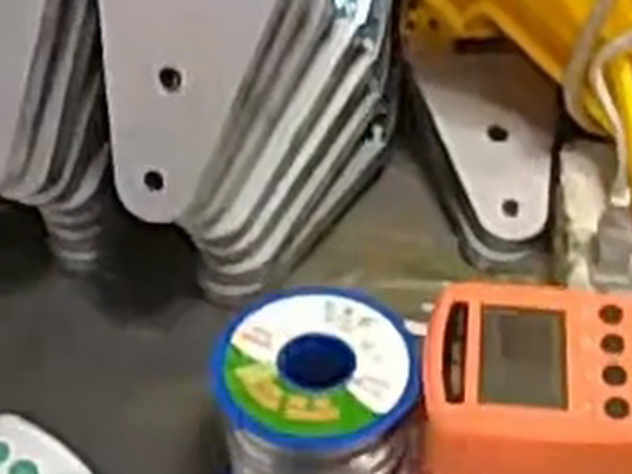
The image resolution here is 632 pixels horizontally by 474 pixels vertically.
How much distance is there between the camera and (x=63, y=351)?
553mm

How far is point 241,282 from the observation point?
1.838 ft

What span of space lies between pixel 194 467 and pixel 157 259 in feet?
0.35

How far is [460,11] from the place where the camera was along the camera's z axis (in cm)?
57.9

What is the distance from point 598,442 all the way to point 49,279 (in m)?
0.24

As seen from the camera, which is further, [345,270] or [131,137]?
[345,270]

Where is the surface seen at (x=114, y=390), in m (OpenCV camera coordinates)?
(-0.073, 0.056, 0.538)

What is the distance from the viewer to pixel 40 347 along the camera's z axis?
0.55 meters

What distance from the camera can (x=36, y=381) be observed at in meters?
0.54

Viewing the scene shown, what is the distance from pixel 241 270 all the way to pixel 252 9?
0.12 m

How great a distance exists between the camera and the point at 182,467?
510mm

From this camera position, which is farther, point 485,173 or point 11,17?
point 485,173

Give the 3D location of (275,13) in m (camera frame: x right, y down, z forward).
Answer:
(-0.014, -0.076, 0.488)

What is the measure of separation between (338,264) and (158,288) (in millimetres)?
73

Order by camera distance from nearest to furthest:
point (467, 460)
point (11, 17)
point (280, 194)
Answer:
point (467, 460), point (11, 17), point (280, 194)

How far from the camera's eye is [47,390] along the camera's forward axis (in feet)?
1.76

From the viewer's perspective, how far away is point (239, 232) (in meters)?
0.55

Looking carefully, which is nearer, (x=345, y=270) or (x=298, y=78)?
(x=298, y=78)

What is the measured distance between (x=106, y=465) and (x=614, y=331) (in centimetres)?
18.2

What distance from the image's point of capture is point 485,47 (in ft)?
2.00

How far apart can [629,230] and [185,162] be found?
165mm

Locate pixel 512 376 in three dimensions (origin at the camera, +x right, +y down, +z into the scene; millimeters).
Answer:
(63, 45, 461)

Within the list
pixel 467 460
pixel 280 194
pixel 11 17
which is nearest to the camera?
pixel 467 460
